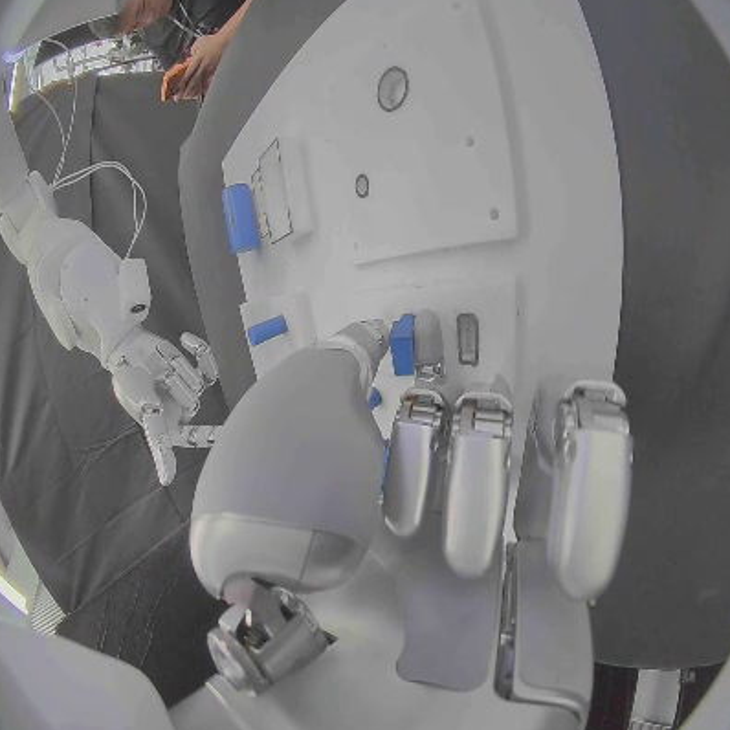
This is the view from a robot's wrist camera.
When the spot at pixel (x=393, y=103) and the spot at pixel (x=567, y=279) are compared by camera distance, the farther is the spot at pixel (x=393, y=103).
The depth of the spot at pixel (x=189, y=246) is 21.8 in.
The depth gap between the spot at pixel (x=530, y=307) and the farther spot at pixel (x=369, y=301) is 2.3 in.
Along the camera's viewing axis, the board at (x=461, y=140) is 3.8 in out.
